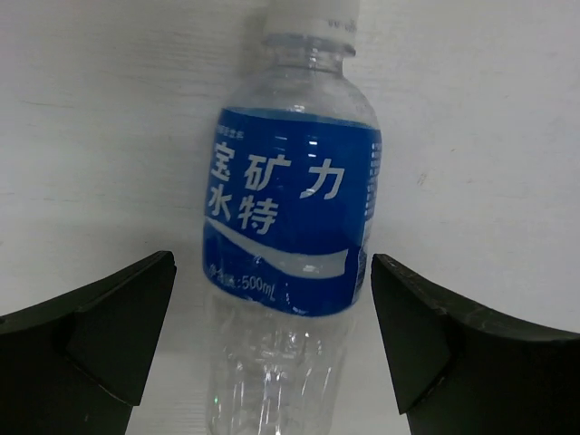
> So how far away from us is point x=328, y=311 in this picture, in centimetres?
About 12.8 centimetres
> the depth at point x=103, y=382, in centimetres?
About 9.4 centimetres
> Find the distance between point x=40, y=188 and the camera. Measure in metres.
About 0.164 metres
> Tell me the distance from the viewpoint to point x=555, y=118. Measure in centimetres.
About 16.9 centimetres
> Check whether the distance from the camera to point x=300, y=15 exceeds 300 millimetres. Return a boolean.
False
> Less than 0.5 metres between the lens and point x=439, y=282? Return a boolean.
True
